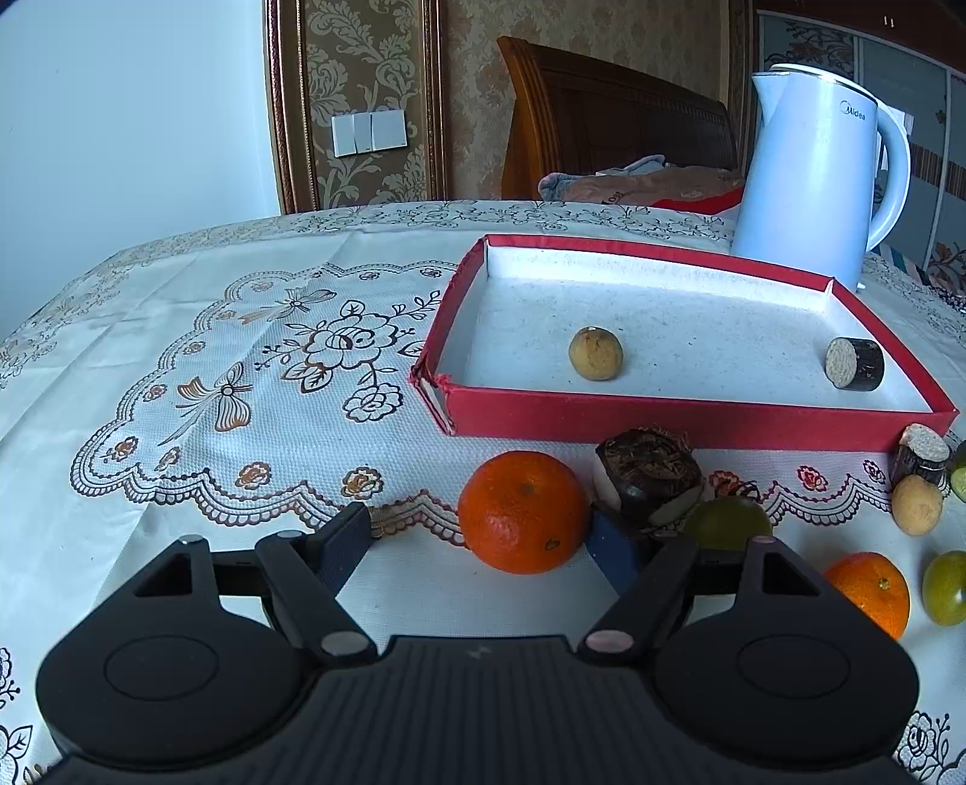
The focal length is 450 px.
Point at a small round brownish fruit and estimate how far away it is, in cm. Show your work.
Position in the image: (595, 350)
Edge pixels: (595, 326), (595, 380)
Apparent size = 380 - 326 = 54 px
Physical size ≈ 2.8 cm
Depth = focal length · physical size / apparent size = 450 · 2.8 / 54 = 23.3 cm
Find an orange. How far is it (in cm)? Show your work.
Position in the image: (524, 511)
Edge pixels: (457, 512), (588, 512)
Apparent size = 588 - 457 = 131 px
Physical size ≈ 4.3 cm
Depth = focal length · physical size / apparent size = 450 · 4.3 / 131 = 14.8 cm
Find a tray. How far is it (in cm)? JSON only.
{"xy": [722, 339], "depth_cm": 27.3}
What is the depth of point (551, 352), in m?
0.26
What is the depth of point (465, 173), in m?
1.10
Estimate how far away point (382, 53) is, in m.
0.74
